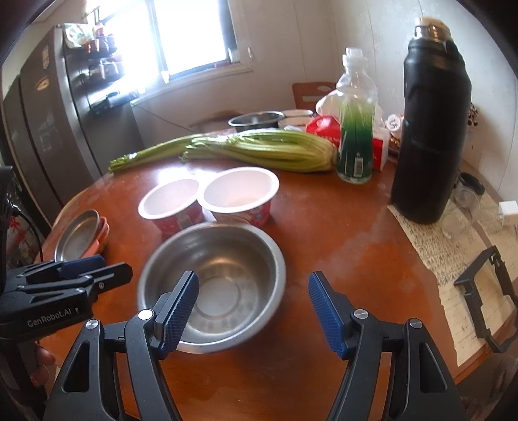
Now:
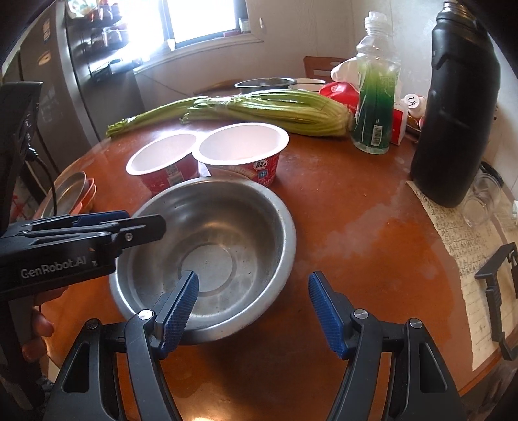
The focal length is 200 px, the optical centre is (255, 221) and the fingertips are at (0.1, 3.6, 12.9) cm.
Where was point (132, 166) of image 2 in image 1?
[144, 209]
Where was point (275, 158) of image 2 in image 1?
[268, 202]
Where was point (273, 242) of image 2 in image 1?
[268, 274]
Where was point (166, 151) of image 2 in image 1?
[174, 197]
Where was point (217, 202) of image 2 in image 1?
[221, 243]
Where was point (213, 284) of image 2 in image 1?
[223, 309]
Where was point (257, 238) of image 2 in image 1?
[256, 271]
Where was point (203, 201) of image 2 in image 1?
[209, 242]
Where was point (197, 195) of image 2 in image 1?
[205, 237]
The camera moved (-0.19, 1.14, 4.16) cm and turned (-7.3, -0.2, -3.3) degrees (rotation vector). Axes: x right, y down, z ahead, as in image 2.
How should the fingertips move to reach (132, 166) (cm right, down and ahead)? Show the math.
In image 1: (144, 209)
Lens distortion: too large to triangulate
Depth by eye ≈ 22.0 cm
Right of the camera ≈ -16.2 cm
Down from the camera ≈ -7.3 cm
From the fingertips = (right, down, depth) − fingertips = (-16.2, -7.3, 22.0) − (0.1, 3.6, 12.9) = (-16.3, -10.9, 9.1) cm
Between the fingers? no
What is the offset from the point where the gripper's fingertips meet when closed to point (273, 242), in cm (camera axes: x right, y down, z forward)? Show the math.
In image 1: (268, 274)
Lens distortion: small
Without the rotation = (268, 274) rotated by (7.3, 0.2, 3.3) degrees = (266, 248)
Parallax in x = 266 − 273 = -7 px, too small to triangulate
Depth by eye ≈ 14.9 cm
Right of the camera = (x − centre x) × depth / focal length = (273 − 255) × 14.9 / 200 = 1.3 cm
Down from the camera = (y − centre y) × depth / focal length = (242 − 221) × 14.9 / 200 = 1.6 cm
From the fingertips = (right, down, depth) − fingertips = (1.3, 1.6, 14.9) − (0.1, 3.6, 12.9) = (1.2, -2.0, 2.0) cm
Between the fingers? no
